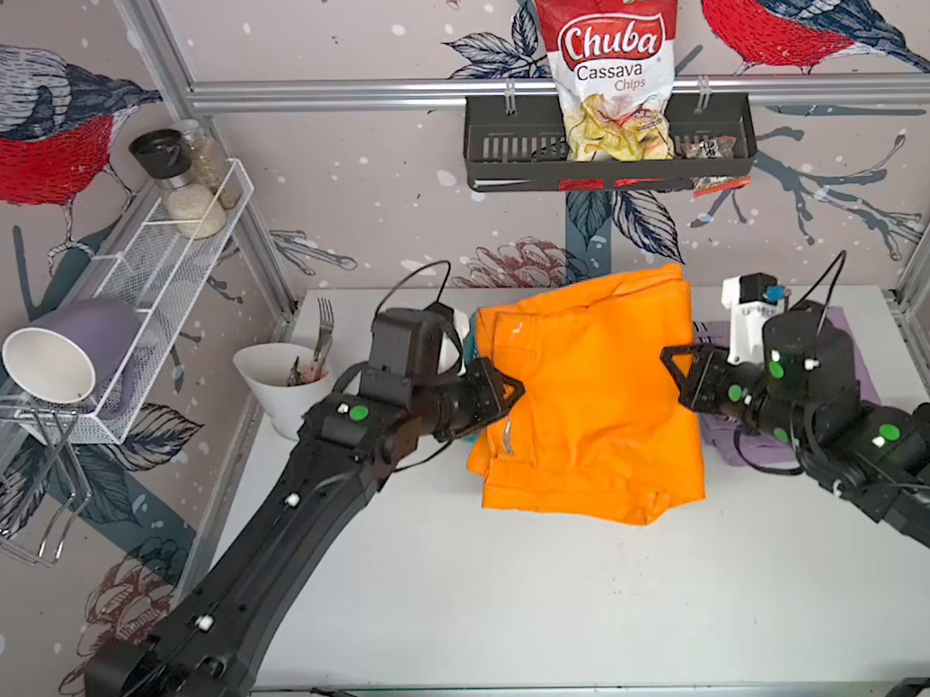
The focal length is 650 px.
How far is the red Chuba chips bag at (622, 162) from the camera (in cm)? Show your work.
Edges: (573, 163), (671, 161)
Physical span ≈ 13.4 cm
Apparent span = √((671 - 573)² + (163 - 161)²) = 98 px
Depth = focal length · physical span / apparent span = 650 · 13.4 / 98 = 88.9 cm
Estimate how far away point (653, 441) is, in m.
0.72
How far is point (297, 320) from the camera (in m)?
1.23
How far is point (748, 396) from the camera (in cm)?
61.2
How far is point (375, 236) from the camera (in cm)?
118.1
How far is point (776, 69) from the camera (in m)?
0.98
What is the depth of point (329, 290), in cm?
126.4
